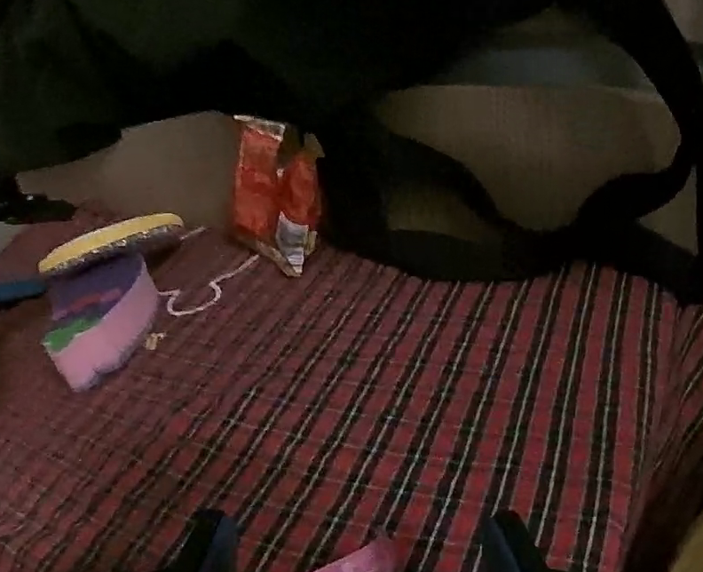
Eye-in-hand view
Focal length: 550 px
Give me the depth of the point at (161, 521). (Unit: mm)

183 mm

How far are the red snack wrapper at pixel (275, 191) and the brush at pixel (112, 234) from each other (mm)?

105 mm

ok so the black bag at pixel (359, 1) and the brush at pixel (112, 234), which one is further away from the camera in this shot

the brush

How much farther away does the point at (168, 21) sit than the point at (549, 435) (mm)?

104 mm

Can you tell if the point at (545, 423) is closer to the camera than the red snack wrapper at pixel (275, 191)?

yep

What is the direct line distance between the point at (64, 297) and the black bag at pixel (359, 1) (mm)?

238 mm

